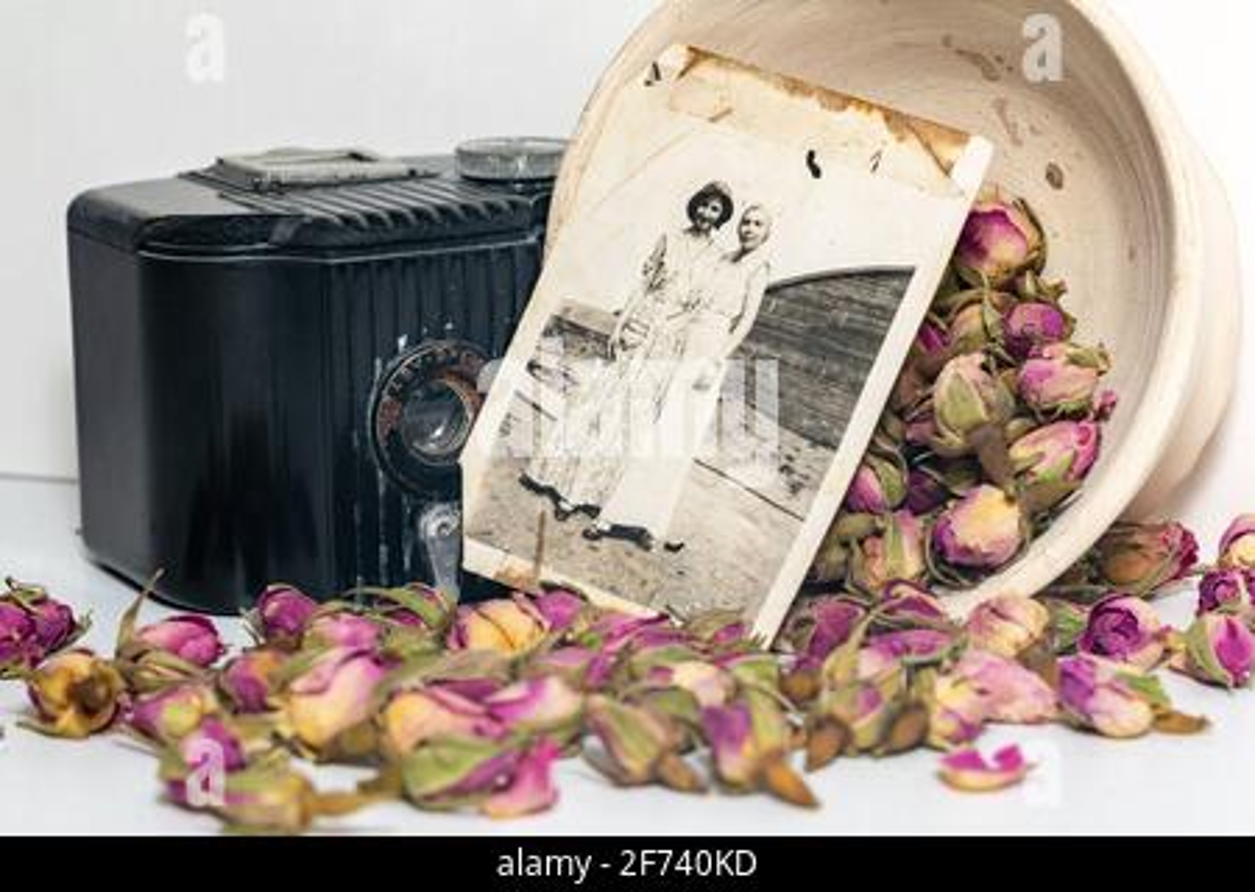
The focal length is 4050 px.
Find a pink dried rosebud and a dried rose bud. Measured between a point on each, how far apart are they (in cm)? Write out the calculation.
Pink dried rosebud: at (433, 720), depth ≈ 65.9 cm
Dried rose bud: at (269, 801), depth ≈ 65.0 cm
Offset in the image plane ≈ 2.9 cm
Depth offset = 65.9 - 65.0 = 0.9 cm
Distance = √(offset in the image plane² + depth offset²) = √(2.9² + 0.9²) = 3.0 cm
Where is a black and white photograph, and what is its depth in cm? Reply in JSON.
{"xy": [709, 349], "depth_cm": 75.6}
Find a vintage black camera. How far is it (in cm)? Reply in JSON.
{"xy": [294, 363], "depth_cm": 75.1}
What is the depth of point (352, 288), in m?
0.75
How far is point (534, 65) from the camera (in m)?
0.84
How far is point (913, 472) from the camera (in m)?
0.75
